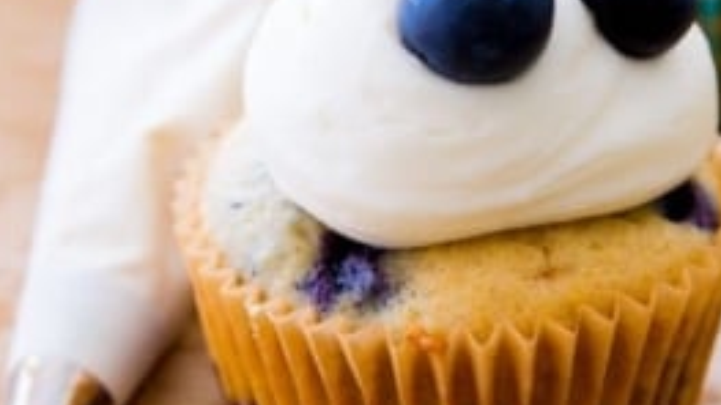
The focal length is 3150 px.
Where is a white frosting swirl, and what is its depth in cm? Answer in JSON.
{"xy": [464, 132], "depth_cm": 36.3}
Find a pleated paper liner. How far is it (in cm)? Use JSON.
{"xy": [467, 395], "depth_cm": 37.2}
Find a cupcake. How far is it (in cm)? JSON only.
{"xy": [467, 206], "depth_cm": 36.5}
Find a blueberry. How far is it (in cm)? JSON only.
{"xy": [478, 9], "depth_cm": 35.6}
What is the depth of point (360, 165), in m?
0.366
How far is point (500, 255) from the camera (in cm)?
36.9
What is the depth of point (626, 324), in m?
0.370
